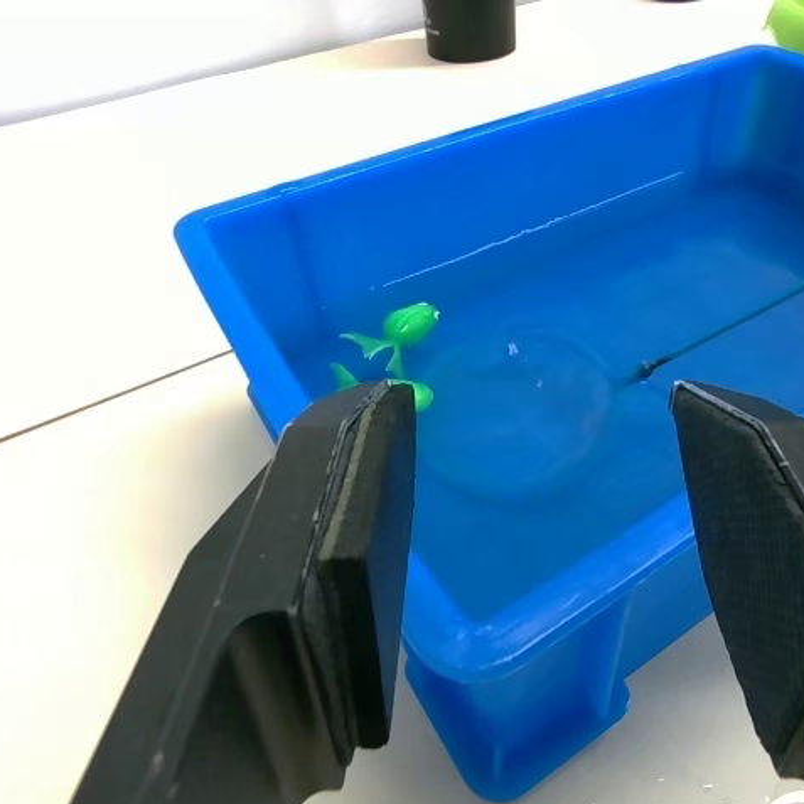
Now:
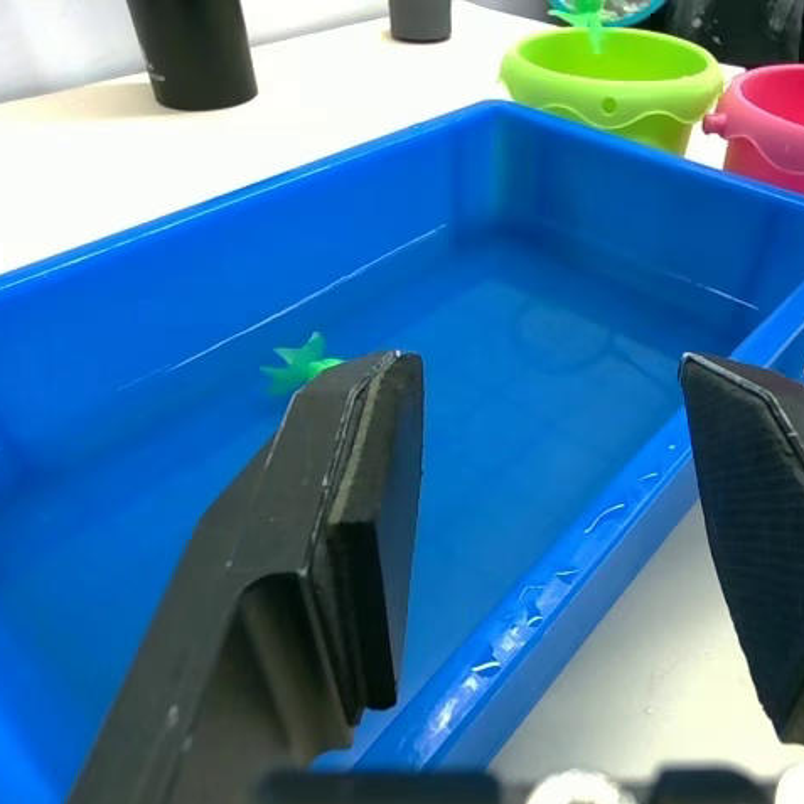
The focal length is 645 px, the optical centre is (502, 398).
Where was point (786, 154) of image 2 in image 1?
out of view
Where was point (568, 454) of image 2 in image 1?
hidden
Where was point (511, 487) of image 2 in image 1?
hidden
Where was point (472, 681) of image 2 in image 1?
moved
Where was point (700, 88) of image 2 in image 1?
out of view
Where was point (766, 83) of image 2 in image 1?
out of view
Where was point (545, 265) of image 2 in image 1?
[784, 219]
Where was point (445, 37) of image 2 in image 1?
out of view
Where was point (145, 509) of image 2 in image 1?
hidden
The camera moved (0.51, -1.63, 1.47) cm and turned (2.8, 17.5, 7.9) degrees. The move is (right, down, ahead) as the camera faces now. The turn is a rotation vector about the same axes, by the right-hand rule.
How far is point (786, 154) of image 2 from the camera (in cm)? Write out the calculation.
In image 1: out of view, so can't triangulate
Depth by eye: about 28.2 cm
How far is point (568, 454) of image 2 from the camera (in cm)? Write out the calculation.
In image 1: hidden, so can't triangulate
Depth by eye: about 24.2 cm
